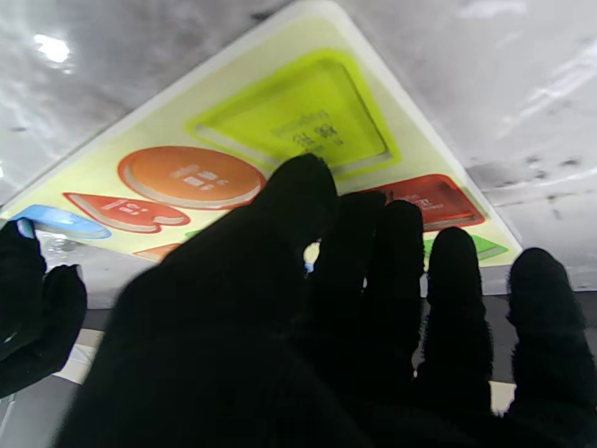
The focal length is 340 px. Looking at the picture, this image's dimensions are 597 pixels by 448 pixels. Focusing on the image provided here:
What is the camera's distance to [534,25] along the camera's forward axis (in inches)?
2.40

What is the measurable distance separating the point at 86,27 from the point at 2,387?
203mm

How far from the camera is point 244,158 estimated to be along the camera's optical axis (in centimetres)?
11.7

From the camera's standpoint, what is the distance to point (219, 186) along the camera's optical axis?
138 mm

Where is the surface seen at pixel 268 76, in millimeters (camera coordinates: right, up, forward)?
(-7, 36, 83)

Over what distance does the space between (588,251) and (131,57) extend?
0.717 ft

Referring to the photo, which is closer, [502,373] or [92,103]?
[92,103]

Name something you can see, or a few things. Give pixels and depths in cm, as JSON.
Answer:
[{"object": "board", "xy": [124, 149], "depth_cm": 12.0}]

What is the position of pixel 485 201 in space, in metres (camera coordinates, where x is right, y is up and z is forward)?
(0.075, 0.009, 0.128)

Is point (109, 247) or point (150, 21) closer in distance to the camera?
point (150, 21)

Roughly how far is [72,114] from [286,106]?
2.49 inches

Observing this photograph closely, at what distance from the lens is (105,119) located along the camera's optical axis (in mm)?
105

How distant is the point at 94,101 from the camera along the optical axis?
9.8 cm

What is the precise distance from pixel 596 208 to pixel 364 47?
121mm

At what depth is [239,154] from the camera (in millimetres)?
115

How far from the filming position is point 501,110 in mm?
83

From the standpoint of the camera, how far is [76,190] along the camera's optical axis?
0.502 feet

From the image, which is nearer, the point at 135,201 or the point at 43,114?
the point at 43,114
